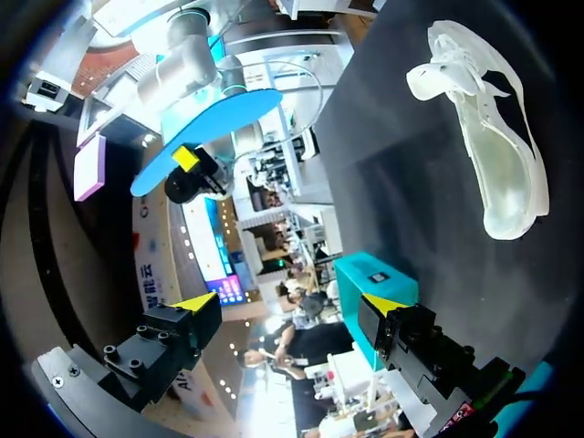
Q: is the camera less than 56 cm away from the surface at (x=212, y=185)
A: yes
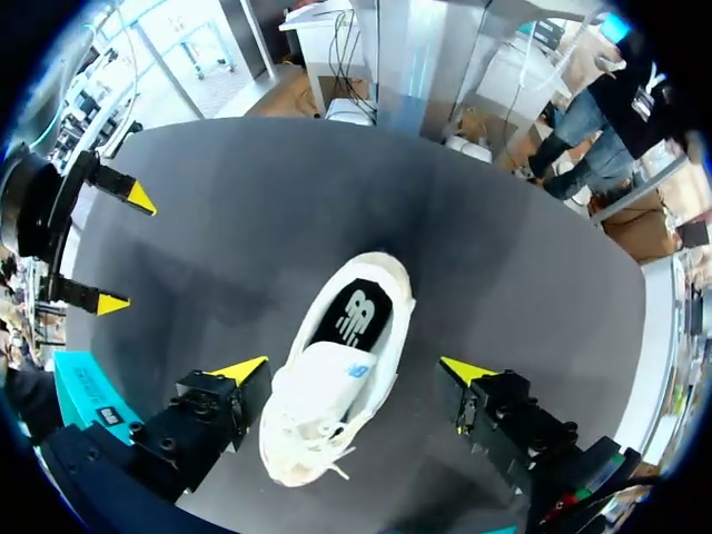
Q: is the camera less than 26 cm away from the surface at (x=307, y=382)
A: yes
